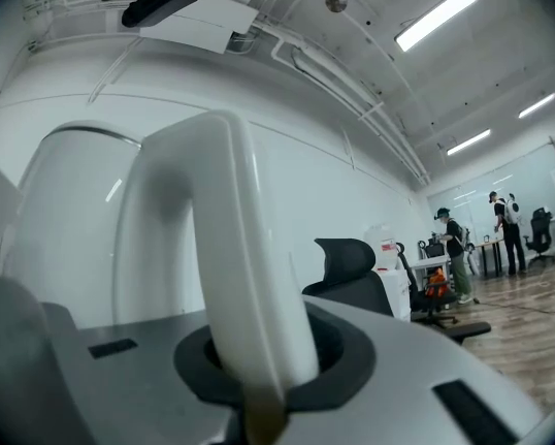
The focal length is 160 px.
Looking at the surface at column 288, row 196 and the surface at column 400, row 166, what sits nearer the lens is the surface at column 288, row 196.
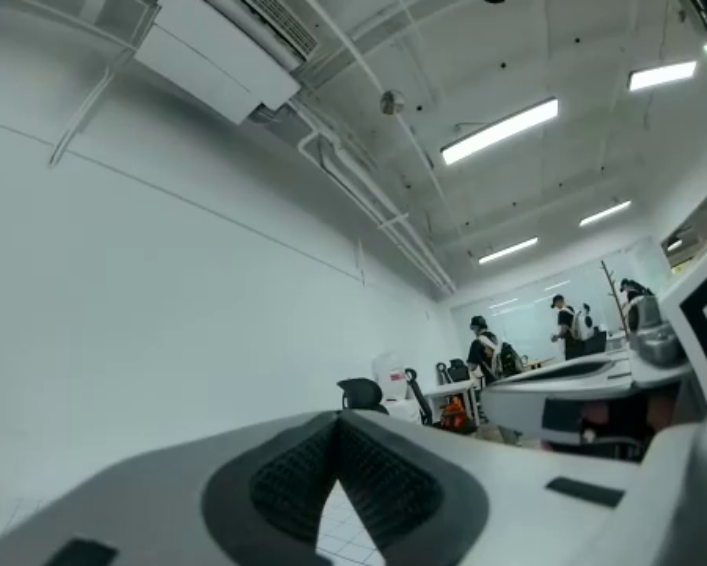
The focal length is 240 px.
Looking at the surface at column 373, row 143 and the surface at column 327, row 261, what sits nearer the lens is the surface at column 327, row 261.
